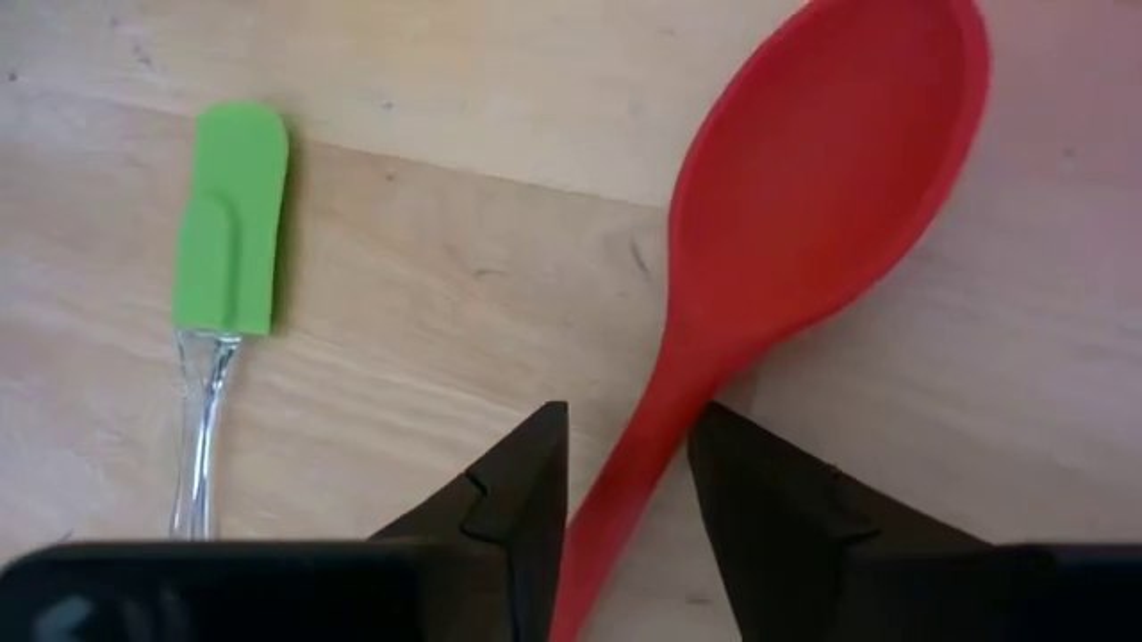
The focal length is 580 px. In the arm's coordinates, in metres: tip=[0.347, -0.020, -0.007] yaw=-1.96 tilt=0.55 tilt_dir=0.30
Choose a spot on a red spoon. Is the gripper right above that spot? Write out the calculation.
Red spoon: at (786, 250)
Spot straight below the gripper: (630, 421)
Error right in the image: about 0.029 m
Error up in the image: about 0.028 m
Image right, in the arm's axes = (cos(yaw), sin(yaw)) = (cos(-1.96), sin(-1.96)) = (-0.379, -0.925)
Image up, in the arm's axes = (-sin(yaw), cos(yaw)) = (0.925, -0.379)
Move = error right * image right + error up * image up = 0.029 * (-0.379, -0.925) + 0.028 * (0.925, -0.379) = (0.015, -0.037) m
Goal = tip + move = (0.347, -0.020) + (0.015, -0.037) = (0.362, -0.057) m
Distance to move = sqrt(0.015^2 + (-0.037)^2) = 0.040 m
Lined up (within 0.02 m)? 0.040 >= 0.02, so no
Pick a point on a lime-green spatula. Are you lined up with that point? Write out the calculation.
Lime-green spatula: at (231, 223)
Spot straight below the gripper: (630, 421)
Error right in the image: about -0.099 m
Error up in the image: about 0.044 m
Image right, in the arm's axes = (cos(yaw), sin(yaw)) = (cos(-1.96), sin(-1.96)) = (-0.379, -0.925)
Image up, in the arm's axes = (-sin(yaw), cos(yaw)) = (0.925, -0.379)
Move = error right * image right + error up * image up = -0.099 * (-0.379, -0.925) + 0.044 * (0.925, -0.379) = (0.078, 0.075) m
Goal = tip + move = (0.347, -0.020) + (0.078, 0.075) = (0.425, 0.055) m
Distance to move = sqrt(0.078^2 + 0.075^2) = 0.108 m
Lined up (within 0.02 m)? 0.108 >= 0.02, so no
